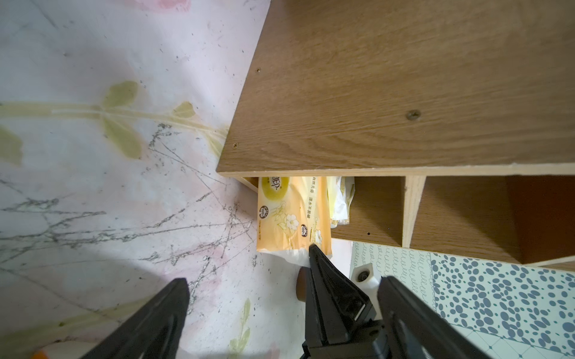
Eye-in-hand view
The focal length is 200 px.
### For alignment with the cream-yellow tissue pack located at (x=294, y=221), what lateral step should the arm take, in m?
Maybe 0.010 meters to the right.

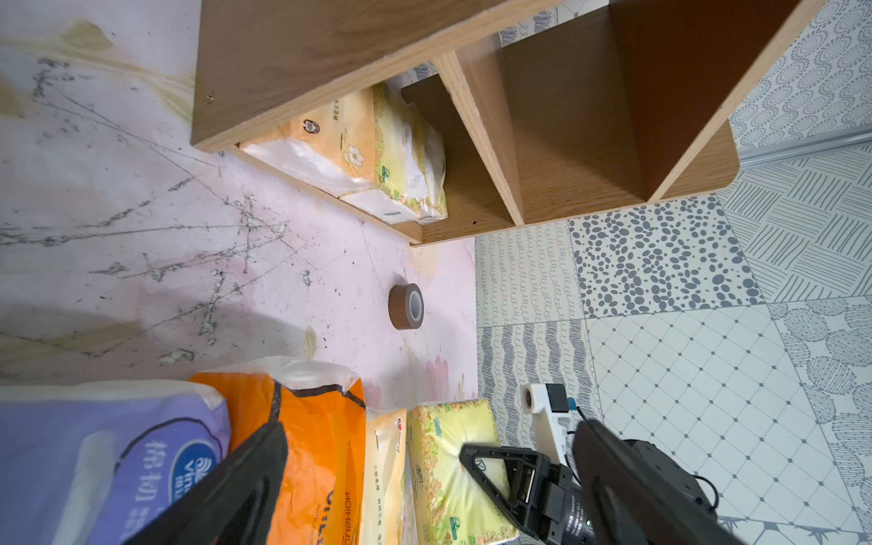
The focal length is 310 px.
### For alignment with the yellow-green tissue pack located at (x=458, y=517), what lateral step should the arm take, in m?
Maybe 0.027 meters to the right.

